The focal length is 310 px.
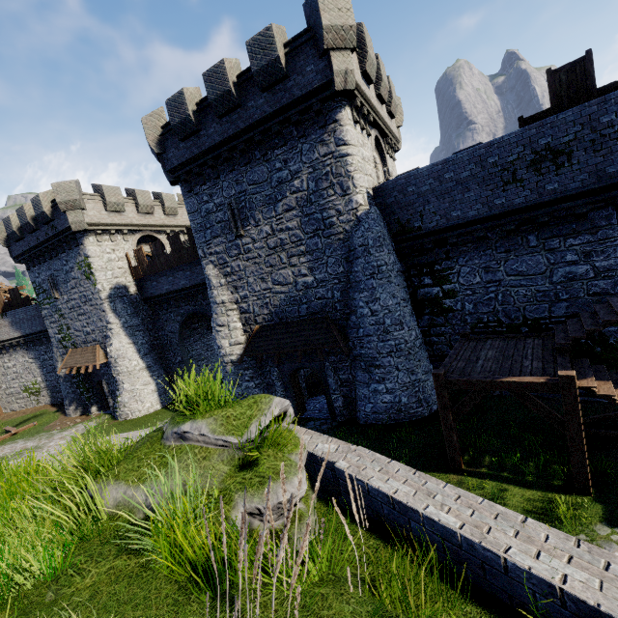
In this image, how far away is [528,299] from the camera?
11930mm

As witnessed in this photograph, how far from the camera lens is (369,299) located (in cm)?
1299

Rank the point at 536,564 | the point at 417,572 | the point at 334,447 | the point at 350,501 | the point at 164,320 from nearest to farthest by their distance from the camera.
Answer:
the point at 536,564 → the point at 417,572 → the point at 350,501 → the point at 334,447 → the point at 164,320

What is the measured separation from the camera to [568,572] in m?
2.30

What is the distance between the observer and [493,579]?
265cm

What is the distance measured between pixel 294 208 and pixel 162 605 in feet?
44.5

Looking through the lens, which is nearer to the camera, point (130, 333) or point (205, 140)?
point (205, 140)

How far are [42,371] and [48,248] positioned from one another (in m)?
14.7

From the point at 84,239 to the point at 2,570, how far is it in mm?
23740

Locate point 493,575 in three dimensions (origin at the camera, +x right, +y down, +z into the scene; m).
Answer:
(1.58, 2.28, 2.64)

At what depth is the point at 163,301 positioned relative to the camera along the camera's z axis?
2389 centimetres

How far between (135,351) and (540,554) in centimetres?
2556

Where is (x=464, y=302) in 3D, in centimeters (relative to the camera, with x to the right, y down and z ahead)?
(671, -27, 1329)

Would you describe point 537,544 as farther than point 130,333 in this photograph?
No

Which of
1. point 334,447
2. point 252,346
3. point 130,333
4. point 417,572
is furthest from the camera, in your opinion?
point 130,333

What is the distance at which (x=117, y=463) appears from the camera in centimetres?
455

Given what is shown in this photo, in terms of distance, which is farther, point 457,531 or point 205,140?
point 205,140

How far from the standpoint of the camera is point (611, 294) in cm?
1051

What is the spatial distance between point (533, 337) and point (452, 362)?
3.20 m

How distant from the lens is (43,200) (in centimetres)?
2153

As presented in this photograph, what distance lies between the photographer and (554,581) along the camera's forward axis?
2.26 m

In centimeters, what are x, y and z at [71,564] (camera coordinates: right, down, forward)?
(-256, 276, 334)

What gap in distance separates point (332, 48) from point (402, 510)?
14319 mm
